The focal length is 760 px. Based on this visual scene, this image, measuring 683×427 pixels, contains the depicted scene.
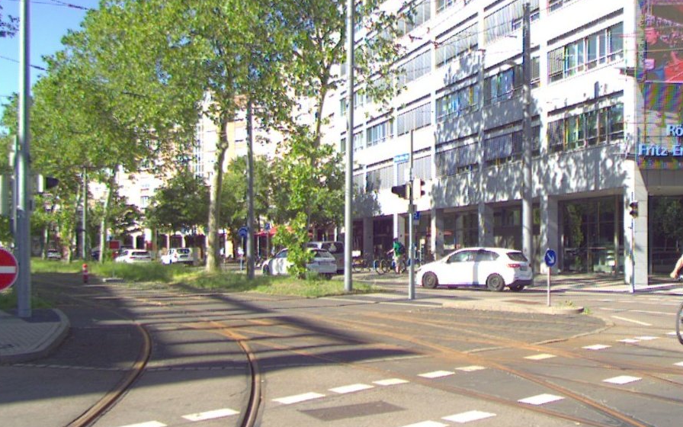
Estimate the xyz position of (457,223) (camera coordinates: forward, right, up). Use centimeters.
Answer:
(4960, 773, -67)

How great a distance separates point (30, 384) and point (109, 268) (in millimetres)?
34964

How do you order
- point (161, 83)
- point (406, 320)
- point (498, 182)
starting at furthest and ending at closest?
point (498, 182), point (161, 83), point (406, 320)

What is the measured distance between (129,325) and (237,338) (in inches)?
126

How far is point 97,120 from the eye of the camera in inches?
1878

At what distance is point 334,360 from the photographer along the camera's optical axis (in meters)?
9.98

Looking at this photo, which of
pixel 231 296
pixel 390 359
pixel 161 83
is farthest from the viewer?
pixel 161 83

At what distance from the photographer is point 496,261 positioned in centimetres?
2606

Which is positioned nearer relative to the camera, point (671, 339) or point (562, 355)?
point (562, 355)

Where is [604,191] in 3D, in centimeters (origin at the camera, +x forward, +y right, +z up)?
(3510, 1243, 97)

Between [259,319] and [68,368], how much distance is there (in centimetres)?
660

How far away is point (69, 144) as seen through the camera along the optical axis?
48171 mm

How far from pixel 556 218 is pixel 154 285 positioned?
60.8 feet

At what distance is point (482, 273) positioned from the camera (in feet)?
86.4

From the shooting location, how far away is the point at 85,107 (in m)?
48.1

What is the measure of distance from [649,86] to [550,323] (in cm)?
1781

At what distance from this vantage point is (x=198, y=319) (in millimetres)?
15764

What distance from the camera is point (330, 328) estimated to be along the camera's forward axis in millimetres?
13832

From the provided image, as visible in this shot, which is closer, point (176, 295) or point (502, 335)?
point (502, 335)

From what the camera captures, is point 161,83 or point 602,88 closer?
point 602,88

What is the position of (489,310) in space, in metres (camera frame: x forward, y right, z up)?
(17.27, 3.45, -2.16)

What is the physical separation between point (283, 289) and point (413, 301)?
251 inches

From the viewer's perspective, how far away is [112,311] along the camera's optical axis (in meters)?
17.9
